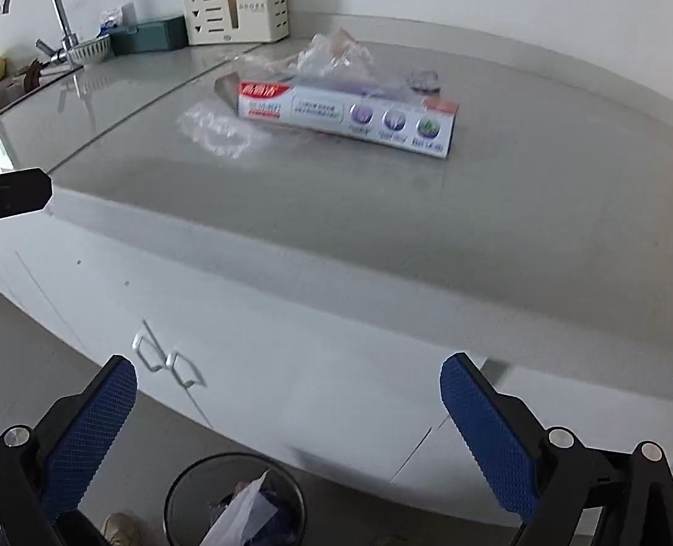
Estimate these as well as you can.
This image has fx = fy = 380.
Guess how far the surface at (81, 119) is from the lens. I'd say 42 cm.
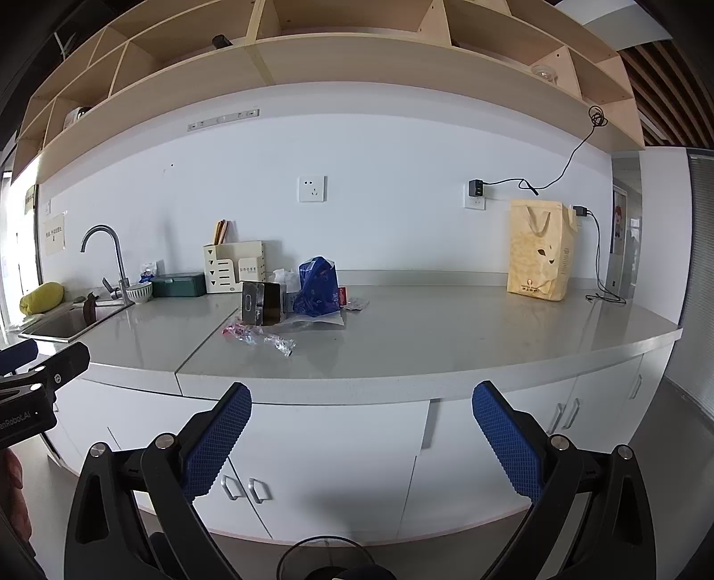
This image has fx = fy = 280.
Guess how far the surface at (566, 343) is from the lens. I'd say 50 cm.
